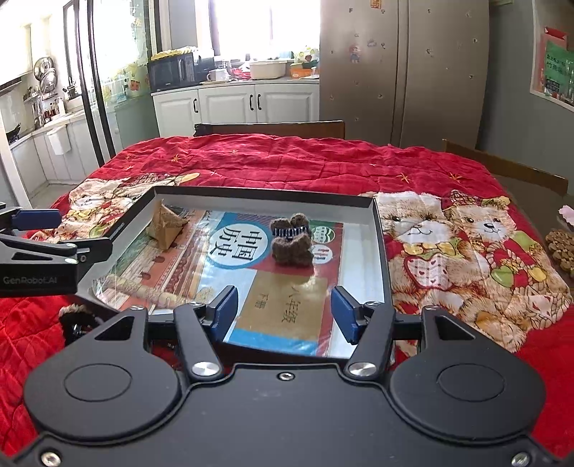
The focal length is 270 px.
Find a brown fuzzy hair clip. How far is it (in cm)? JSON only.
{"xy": [291, 241], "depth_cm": 27.0}
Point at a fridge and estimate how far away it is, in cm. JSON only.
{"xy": [402, 72], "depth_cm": 107.6}
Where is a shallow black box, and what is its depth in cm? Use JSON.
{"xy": [258, 194], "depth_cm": 34.6}
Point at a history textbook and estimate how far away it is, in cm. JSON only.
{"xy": [237, 244], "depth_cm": 30.8}
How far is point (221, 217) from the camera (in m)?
0.350
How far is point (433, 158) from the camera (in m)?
0.510
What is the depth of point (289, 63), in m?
1.690
